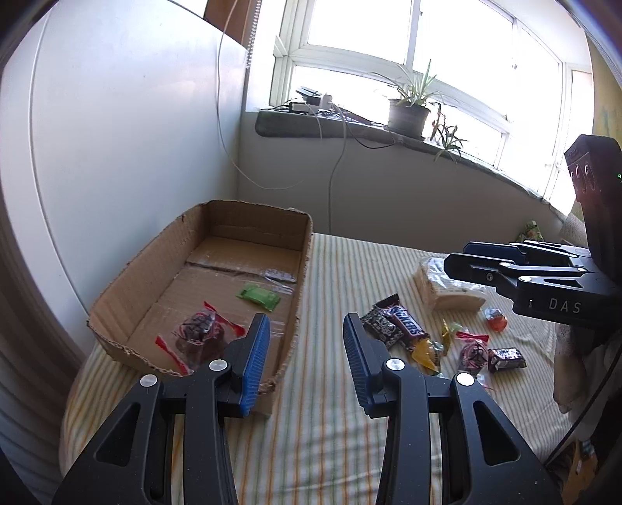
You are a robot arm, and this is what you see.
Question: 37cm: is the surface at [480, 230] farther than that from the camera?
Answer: Yes.

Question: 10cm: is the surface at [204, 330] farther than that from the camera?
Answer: Yes.

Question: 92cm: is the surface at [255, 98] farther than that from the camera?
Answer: No.

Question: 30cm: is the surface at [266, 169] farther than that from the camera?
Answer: Yes.

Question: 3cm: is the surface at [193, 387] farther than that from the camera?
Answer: Yes.

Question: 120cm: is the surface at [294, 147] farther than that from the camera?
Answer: No.

